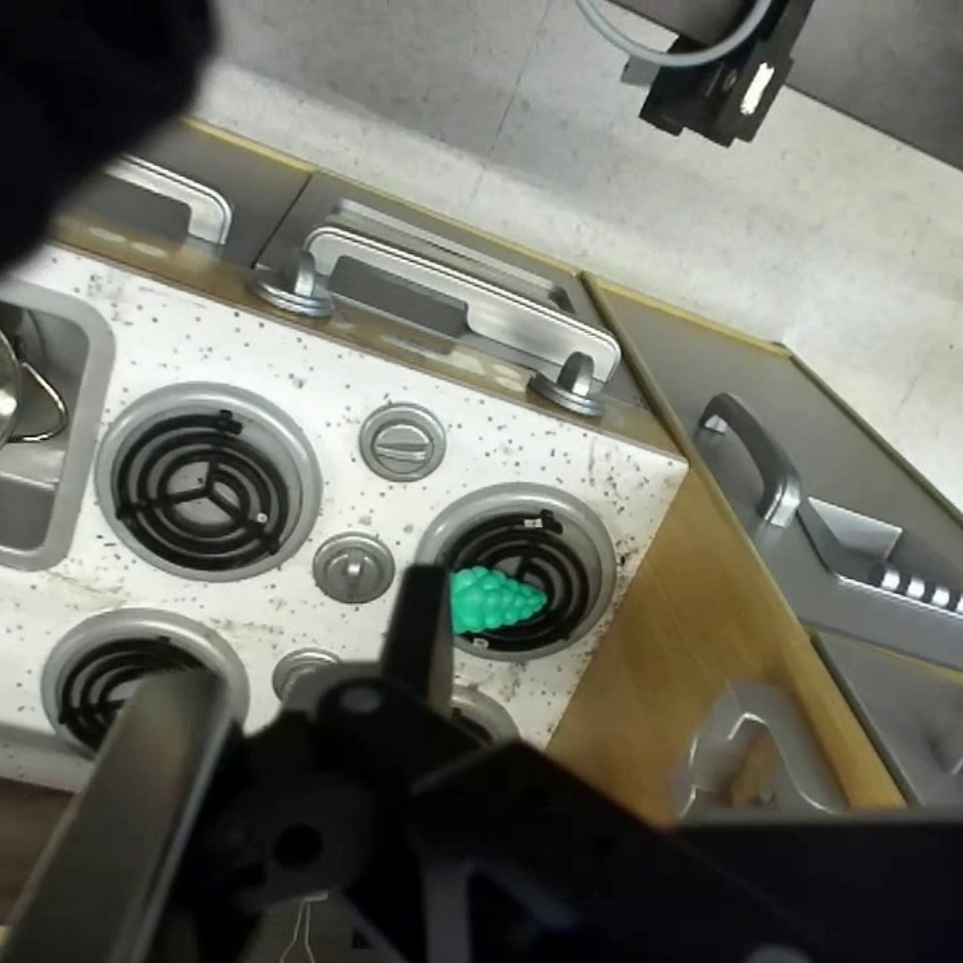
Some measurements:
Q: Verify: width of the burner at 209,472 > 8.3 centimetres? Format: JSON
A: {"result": true}
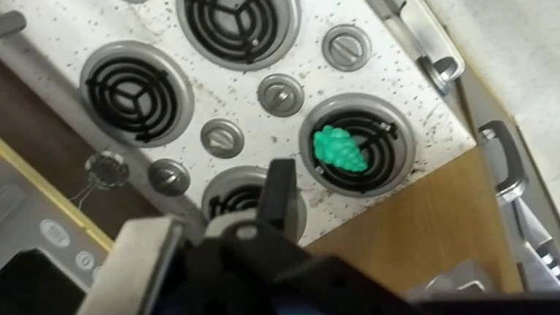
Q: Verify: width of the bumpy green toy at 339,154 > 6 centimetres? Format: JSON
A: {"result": false}
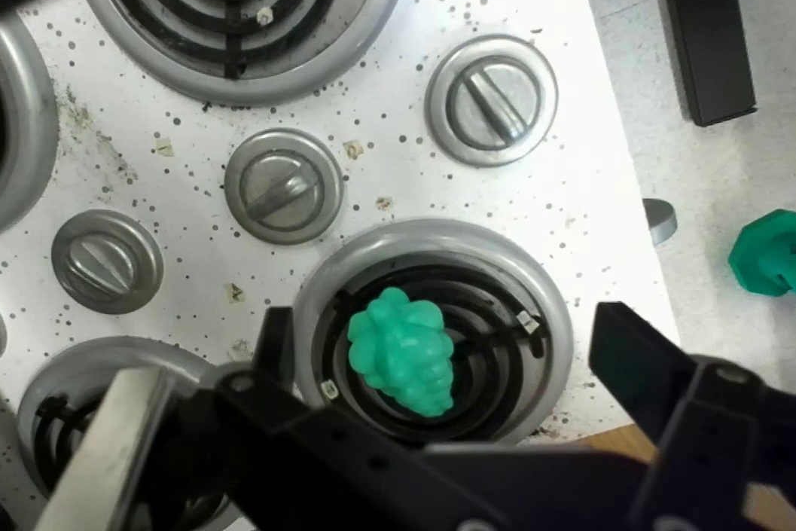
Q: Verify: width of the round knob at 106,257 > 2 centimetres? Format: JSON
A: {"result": true}
